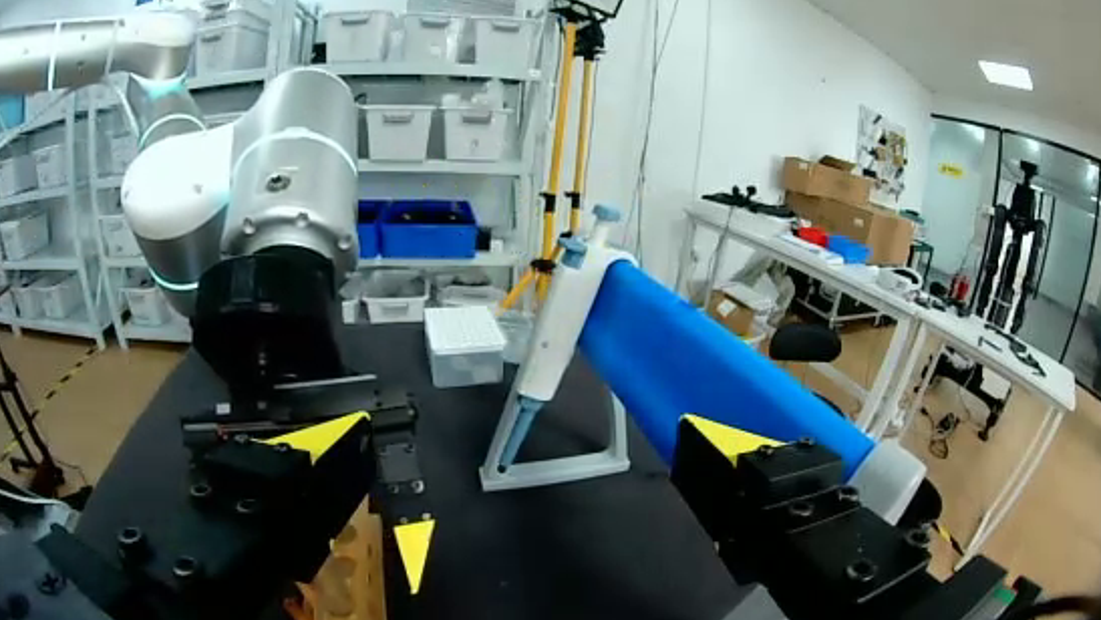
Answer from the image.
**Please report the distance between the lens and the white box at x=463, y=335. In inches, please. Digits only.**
23.4

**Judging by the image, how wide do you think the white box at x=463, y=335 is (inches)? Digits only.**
4.2

